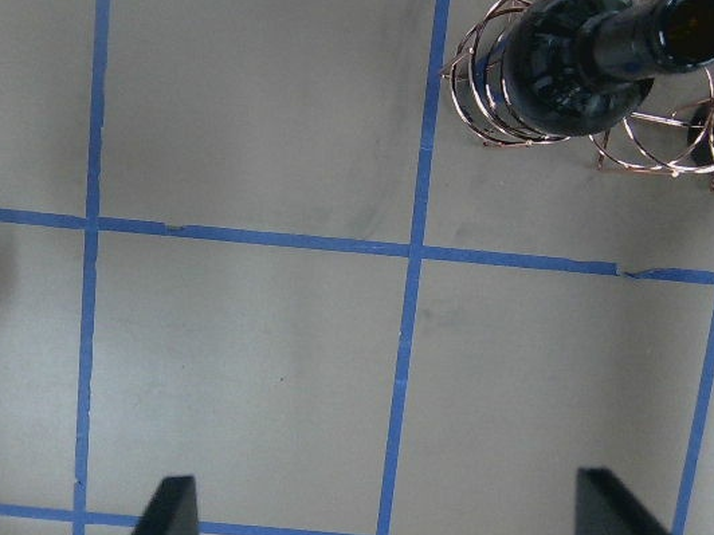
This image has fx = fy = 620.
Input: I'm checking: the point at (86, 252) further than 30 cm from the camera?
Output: yes
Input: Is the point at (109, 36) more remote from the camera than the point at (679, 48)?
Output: yes
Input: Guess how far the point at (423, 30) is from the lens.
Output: approximately 44.2 cm
